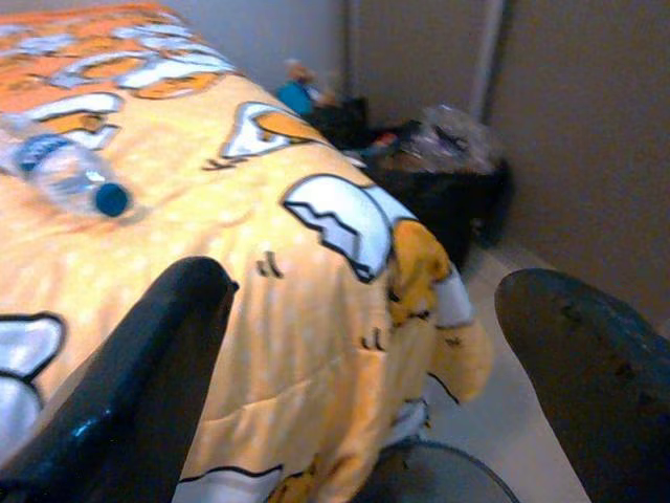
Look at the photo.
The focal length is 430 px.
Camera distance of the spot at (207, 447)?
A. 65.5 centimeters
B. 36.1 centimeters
B. 36.1 centimeters
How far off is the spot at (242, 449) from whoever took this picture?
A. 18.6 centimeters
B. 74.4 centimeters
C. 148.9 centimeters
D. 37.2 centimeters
D. 37.2 centimeters
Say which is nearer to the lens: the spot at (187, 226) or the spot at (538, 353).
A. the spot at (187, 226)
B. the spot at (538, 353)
B. the spot at (538, 353)
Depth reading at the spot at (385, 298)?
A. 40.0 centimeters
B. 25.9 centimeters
A. 40.0 centimeters
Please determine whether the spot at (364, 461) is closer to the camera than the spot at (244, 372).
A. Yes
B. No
B. No
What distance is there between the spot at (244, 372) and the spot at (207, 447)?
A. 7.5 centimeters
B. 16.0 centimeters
A. 7.5 centimeters
